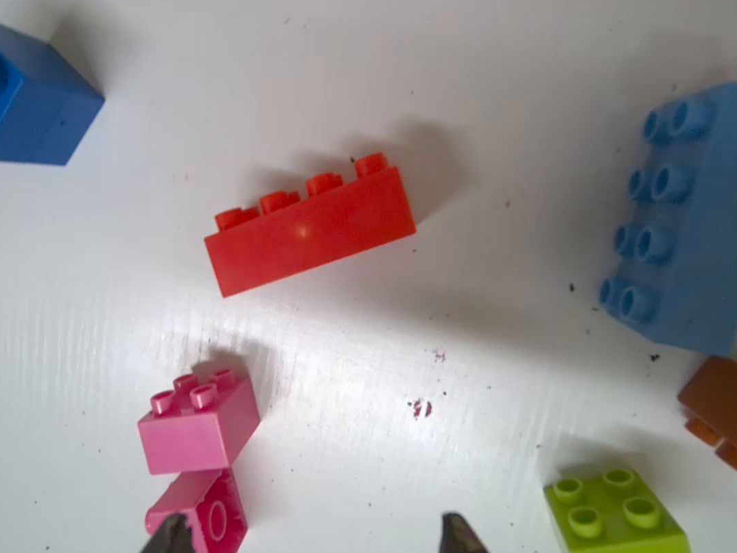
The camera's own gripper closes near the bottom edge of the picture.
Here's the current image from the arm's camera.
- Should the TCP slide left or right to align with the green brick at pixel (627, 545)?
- Right
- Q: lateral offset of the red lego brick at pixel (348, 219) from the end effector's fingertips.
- Right by 0.009 meters
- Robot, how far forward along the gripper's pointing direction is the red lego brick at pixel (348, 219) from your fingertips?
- 0.069 meters
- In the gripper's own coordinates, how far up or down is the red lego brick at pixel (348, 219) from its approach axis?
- Up by 0.043 meters
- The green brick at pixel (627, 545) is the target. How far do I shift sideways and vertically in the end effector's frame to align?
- Right by 0.094 meters; down by 0.041 meters
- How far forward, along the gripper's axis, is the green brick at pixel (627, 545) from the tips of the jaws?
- 0.030 meters
